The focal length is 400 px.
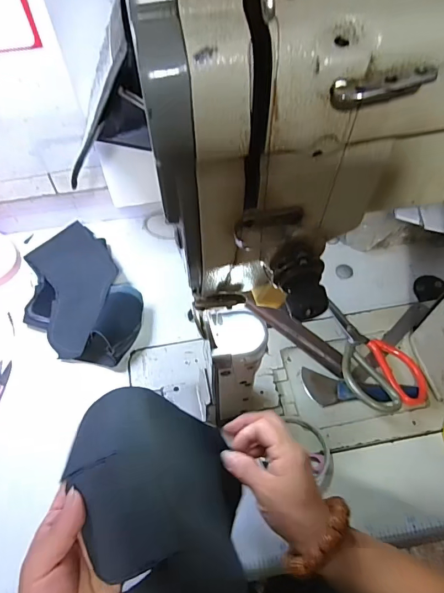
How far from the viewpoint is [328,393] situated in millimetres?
492

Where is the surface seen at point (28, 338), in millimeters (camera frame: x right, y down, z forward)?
(-264, 60, 542)

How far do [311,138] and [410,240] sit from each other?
1.761ft

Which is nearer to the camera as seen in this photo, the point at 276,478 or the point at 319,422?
the point at 276,478

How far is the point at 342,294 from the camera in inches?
22.96

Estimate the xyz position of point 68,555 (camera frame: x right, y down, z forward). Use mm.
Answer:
(-105, 177, 248)

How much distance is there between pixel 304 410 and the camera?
48.3 cm

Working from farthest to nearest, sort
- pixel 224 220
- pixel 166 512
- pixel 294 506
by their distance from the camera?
1. pixel 294 506
2. pixel 166 512
3. pixel 224 220

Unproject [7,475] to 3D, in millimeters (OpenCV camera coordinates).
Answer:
(-255, 213, 446)

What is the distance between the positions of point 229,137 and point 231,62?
0.022 meters

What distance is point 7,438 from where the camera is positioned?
0.468 m

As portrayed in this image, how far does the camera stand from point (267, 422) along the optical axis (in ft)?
1.121

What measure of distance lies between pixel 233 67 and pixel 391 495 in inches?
18.12

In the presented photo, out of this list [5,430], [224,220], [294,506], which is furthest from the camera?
[5,430]

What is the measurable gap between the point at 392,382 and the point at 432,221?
20.4cm

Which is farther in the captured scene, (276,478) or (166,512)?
(276,478)

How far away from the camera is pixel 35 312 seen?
545mm

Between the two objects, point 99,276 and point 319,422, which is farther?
point 99,276

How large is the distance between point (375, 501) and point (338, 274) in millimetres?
321

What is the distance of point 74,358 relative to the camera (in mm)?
512

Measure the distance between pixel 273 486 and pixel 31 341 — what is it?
39.4 cm

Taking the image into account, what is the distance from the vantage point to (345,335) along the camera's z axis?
53.1cm

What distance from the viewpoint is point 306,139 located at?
15.3 cm
